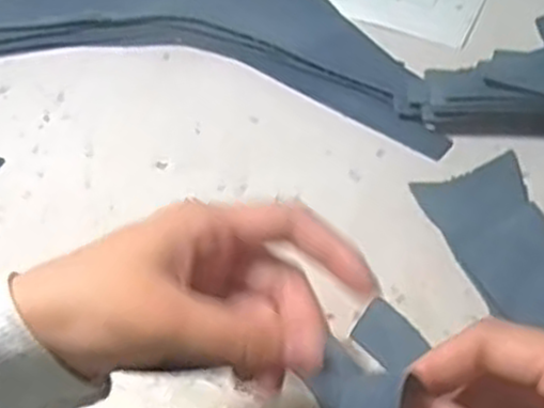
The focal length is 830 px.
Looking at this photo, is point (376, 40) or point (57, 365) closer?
point (57, 365)

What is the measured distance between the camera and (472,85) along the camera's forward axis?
0.484 m

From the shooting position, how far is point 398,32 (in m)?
0.552

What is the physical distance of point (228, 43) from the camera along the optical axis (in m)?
0.547

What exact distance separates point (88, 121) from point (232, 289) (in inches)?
9.59

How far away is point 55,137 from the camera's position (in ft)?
1.714

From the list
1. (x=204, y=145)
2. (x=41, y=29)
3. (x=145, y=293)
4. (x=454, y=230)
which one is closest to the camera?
(x=145, y=293)

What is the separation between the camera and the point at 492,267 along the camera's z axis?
0.447m

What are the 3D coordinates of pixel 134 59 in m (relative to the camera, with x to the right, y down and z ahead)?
(-0.091, -0.095, 0.551)

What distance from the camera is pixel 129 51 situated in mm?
554

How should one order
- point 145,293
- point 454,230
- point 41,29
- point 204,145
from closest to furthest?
point 145,293 < point 454,230 < point 204,145 < point 41,29

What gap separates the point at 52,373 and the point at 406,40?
0.345m

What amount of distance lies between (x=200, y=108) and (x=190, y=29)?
0.065m

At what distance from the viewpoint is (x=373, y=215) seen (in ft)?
1.561

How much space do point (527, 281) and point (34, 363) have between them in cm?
26.5

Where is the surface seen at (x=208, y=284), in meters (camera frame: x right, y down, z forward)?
(-0.024, 0.031, 0.314)

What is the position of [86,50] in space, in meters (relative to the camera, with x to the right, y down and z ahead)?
(-0.123, -0.101, 0.556)

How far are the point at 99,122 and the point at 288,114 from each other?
0.118 metres

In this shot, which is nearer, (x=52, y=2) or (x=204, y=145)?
(x=204, y=145)

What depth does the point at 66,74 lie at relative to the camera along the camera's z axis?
1.806 ft

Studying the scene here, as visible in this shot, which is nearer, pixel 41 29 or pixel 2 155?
pixel 2 155

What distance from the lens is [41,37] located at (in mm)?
568

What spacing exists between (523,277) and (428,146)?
0.343ft
